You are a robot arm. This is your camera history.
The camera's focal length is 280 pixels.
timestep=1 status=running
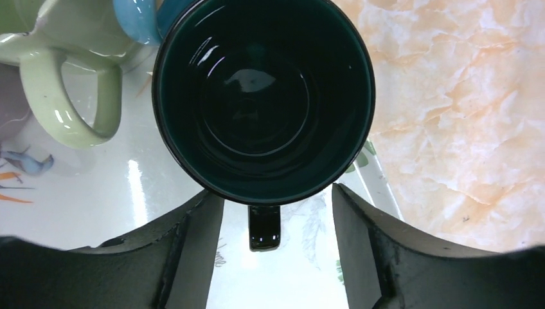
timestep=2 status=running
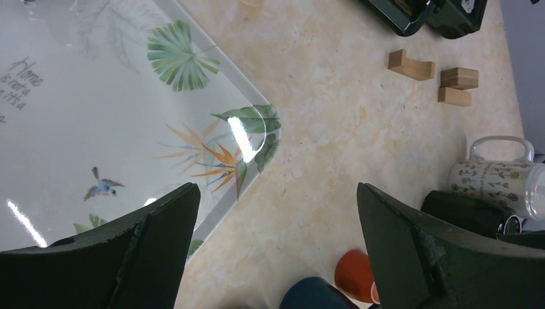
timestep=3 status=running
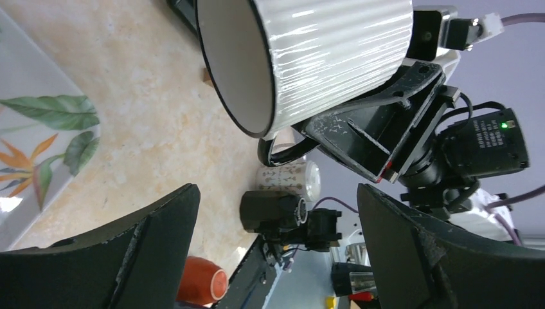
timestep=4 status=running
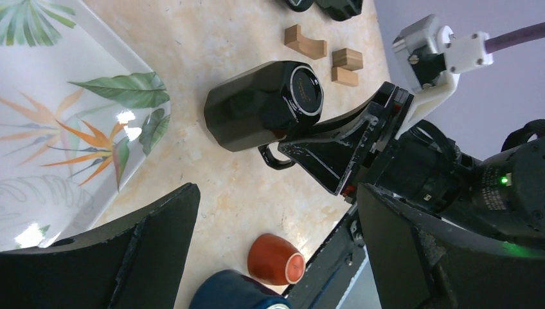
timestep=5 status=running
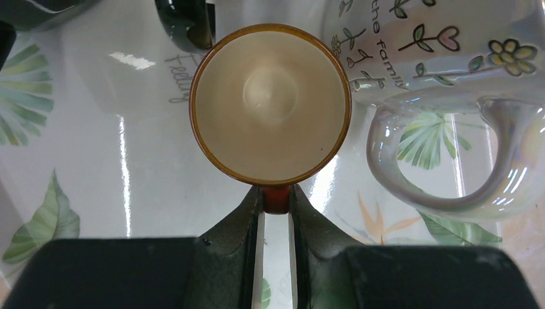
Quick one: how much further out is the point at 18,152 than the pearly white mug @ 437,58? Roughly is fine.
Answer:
67 mm
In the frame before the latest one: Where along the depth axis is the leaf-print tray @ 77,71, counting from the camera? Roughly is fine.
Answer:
227 mm
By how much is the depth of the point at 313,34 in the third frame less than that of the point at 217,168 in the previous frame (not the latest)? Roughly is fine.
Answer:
215 mm
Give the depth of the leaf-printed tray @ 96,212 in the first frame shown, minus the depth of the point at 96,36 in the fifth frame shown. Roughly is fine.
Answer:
44 mm
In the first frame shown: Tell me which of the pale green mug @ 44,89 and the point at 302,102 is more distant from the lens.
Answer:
The point at 302,102
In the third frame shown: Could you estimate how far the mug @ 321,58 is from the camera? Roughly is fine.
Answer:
121 mm
